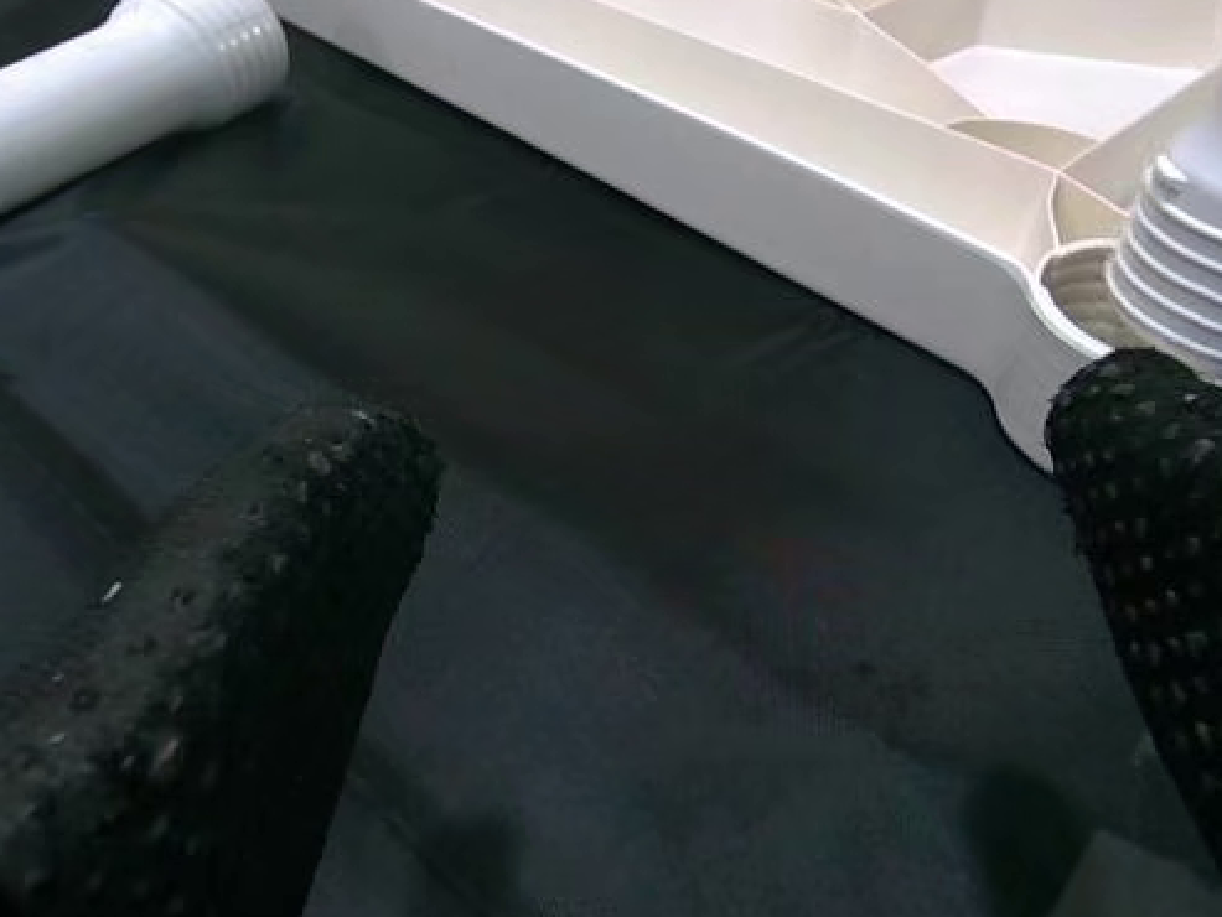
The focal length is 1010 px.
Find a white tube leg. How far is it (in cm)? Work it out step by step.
Position in the image: (189, 53)
Endpoints: (32, 57), (83, 172)
Size in pixels = sqrt((83 - 32)^2 + (172 - 57)^2) = 126 px
True size ≈ 3.5 cm
Distance from the camera = focal length * true size / size in pixels = 1010 * 3.5 / 126 = 28.1 cm
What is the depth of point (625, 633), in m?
0.185
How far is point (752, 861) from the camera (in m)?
0.151
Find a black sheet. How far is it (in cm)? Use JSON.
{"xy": [749, 655], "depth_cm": 18.2}
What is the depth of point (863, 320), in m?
0.274
